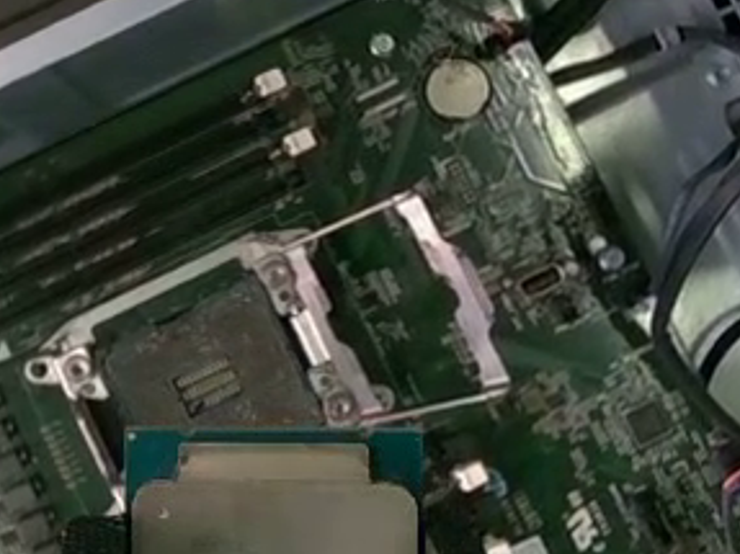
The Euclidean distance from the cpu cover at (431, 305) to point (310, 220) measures 47 millimeters.
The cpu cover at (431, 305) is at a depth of 339 millimeters.
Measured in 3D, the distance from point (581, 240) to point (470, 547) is 208 millimeters.
